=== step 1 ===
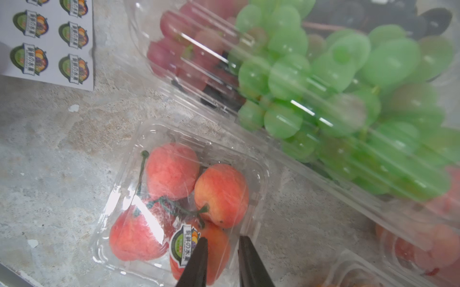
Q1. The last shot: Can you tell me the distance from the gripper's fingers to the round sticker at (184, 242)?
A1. 0.031 m.

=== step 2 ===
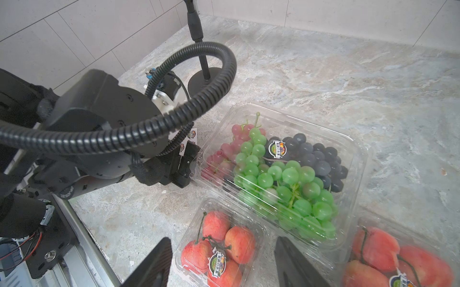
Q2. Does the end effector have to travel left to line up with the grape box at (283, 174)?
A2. No.

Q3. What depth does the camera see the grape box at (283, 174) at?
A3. 0.201 m.

